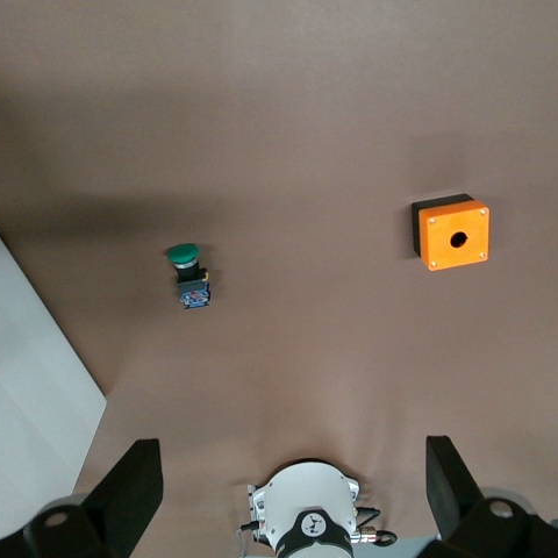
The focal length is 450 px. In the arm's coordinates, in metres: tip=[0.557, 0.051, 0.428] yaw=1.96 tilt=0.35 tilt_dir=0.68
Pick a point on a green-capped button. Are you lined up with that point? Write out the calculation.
Green-capped button: pixel (183, 255)
Where the gripper would land: (272, 175)
Error right in the image ~ -0.114 m
Error up in the image ~ -0.086 m
Image right, in the arm's axes = (cos(yaw), sin(yaw)) = (cos(1.96), sin(1.96)) = (-0.379, 0.925)
Image up, in the arm's axes = (-sin(yaw), cos(yaw)) = (-0.925, -0.379)
Move = error right * image right + error up * image up = -0.114 * (-0.379, 0.925) + (-0.086) * (-0.925, -0.379) = (0.123, -0.073) m
Goal = tip + move = (0.557, 0.051) + (0.123, -0.073) = (0.680, -0.022) m
Distance to move = sqrt(0.123**2 + (-0.073)**2) = 0.143 m
Lined up (within 0.02 m)? 0.143 >= 0.02, so no
